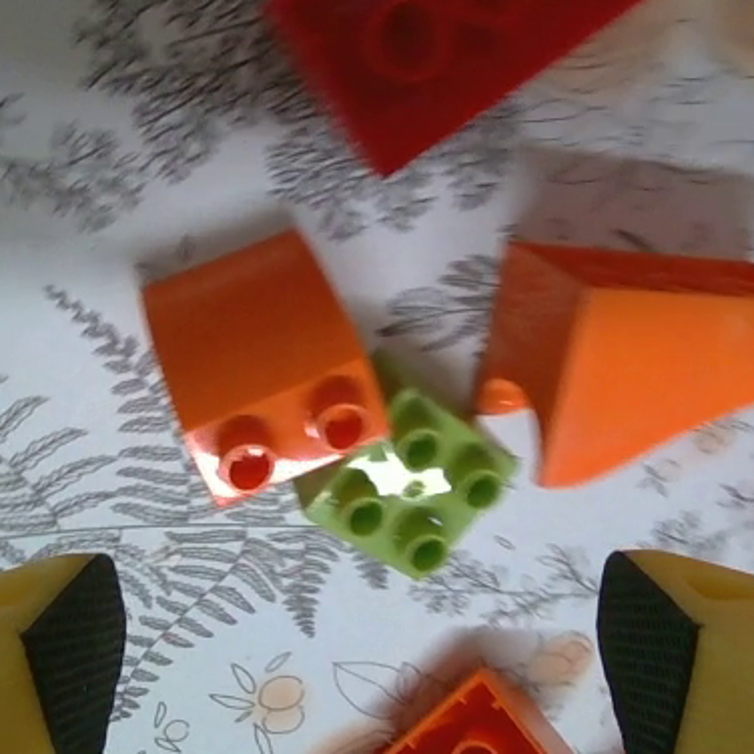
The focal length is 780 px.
Prompt: If x increases rightward in the image, is the image x of the green lego at pixel (404,500) minus the image x of the orange lego at pixel (626,349) negative or positive?
Response: negative

Prompt: From the viewpoint of someone standing in front of the camera but facing toward the lens, on which side, right or left, does the green lego at pixel (404,500) sit relative to the orange lego at pixel (626,349)?
Response: right

